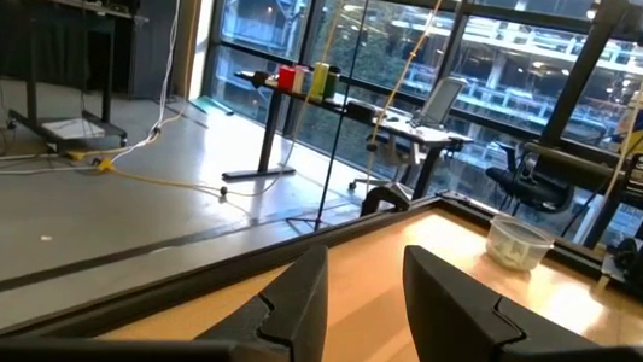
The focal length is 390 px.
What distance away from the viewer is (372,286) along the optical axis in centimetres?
47.0

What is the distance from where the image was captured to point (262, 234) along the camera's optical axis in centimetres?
227.5

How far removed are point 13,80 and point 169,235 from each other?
105.31 inches

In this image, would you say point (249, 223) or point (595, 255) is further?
point (249, 223)

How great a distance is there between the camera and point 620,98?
267.1 cm

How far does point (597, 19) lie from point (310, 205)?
208.0 centimetres

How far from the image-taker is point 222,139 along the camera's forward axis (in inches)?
149.35

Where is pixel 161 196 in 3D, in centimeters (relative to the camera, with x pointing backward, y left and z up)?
(-239.3, 98.8, -9.5)

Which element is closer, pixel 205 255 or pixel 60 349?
pixel 60 349

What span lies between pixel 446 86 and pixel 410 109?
24.23 inches

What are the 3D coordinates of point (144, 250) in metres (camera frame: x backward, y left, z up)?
(-1.829, 0.841, -0.330)

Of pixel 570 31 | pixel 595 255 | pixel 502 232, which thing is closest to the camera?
pixel 502 232

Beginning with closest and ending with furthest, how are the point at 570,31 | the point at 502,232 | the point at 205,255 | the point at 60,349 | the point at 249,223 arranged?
the point at 60,349
the point at 502,232
the point at 205,255
the point at 249,223
the point at 570,31

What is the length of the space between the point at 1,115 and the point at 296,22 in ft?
8.714

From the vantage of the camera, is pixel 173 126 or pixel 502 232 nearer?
pixel 502 232

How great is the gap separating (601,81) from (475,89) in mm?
845

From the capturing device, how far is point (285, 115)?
3912mm

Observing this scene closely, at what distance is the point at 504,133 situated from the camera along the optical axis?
3.107 metres

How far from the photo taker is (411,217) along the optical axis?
73.1cm

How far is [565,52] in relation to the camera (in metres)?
2.840

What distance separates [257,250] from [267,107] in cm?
400.6

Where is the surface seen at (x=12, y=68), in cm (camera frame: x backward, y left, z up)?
(-339.3, 267.6, 97.4)

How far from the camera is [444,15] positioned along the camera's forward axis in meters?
3.287
